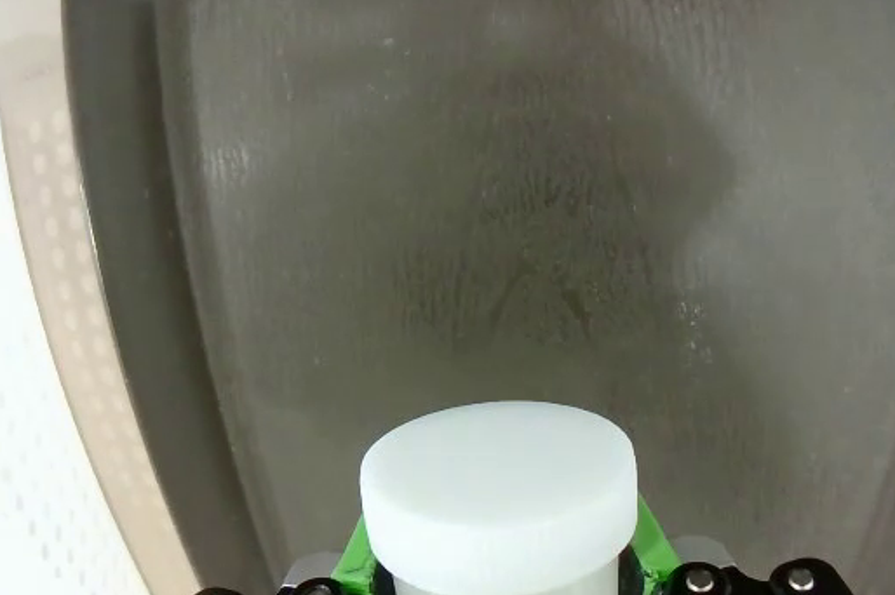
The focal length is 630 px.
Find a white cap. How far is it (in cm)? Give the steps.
Position in the image: (490, 500)
Opposite edges: (363, 500), (636, 500)
Size in pixels = 636 - 363 = 273 px
Physical size ~ 5.5 cm
Depth = focal length * physical size / size in pixels = 630 * 5.5 / 273 = 12.7 cm
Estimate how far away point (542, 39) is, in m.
0.149
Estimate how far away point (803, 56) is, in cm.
14.6
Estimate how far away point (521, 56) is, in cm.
15.2
